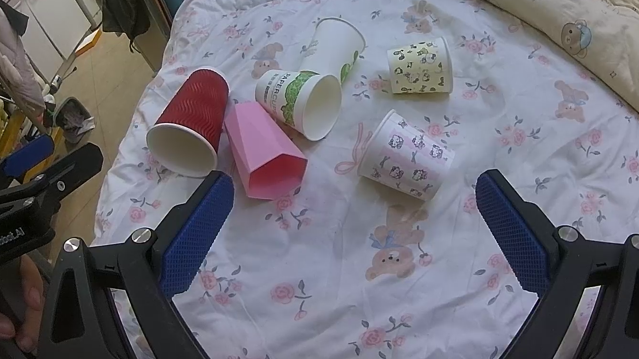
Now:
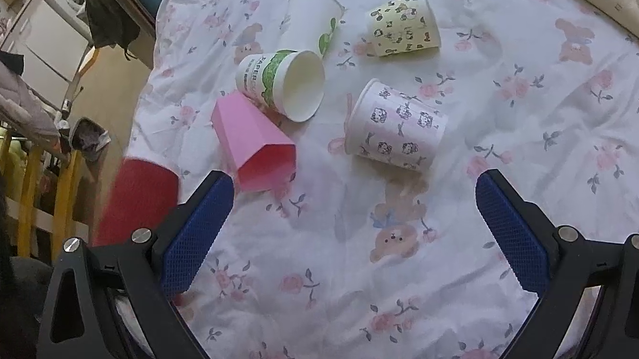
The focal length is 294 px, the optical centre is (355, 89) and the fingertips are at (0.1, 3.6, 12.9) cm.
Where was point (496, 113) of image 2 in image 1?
[494, 156]
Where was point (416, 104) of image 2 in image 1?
[428, 137]
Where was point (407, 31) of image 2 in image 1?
[425, 73]
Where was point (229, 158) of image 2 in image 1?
[243, 161]
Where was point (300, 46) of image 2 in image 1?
[324, 71]
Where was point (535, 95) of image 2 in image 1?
[531, 144]
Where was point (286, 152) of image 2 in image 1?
[297, 165]
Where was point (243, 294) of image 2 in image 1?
[229, 297]
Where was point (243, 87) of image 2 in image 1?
[263, 99]
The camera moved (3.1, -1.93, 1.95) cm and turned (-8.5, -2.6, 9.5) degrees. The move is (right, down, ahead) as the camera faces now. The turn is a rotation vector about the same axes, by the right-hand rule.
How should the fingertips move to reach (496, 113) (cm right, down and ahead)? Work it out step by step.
In image 1: (494, 156)
Lens distortion: too large to triangulate
Depth by eye: about 25.9 cm
Right of the camera: about 13.5 cm
Down from the camera: about 2.3 cm
Offset = (right, down, depth) - fingertips = (13.5, 2.3, 25.9) - (0.1, 3.6, 12.9) = (13.4, -1.3, 13.0) cm
If I closed now, would that point be between the fingertips? no
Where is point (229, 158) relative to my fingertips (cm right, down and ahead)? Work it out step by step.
In image 1: (243, 161)
Lens distortion: too large to triangulate
Depth by eye: about 25.1 cm
Right of the camera: about -11.7 cm
Down from the camera: about 6.4 cm
Offset = (right, down, depth) - fingertips = (-11.7, 6.4, 25.1) - (0.1, 3.6, 12.9) = (-11.8, 2.8, 12.2) cm
If I closed now, would that point be between the fingertips? no
